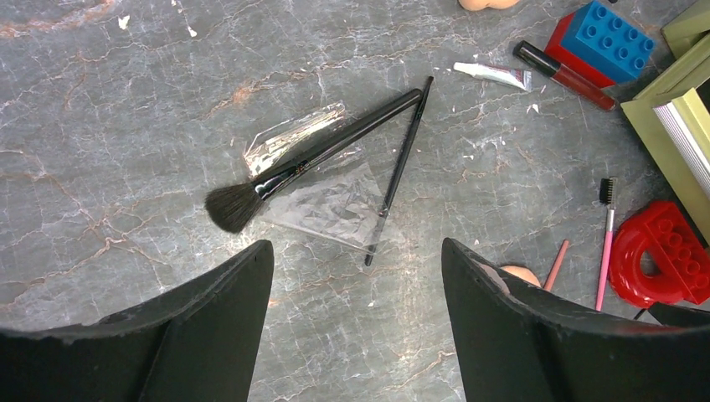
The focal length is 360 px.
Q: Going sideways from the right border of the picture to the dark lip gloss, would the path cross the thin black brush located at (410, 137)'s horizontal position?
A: no
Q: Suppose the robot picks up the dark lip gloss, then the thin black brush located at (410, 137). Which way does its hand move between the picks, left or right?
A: left
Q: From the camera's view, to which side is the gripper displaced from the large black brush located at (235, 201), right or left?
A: right
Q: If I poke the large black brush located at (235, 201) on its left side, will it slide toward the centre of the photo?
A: yes
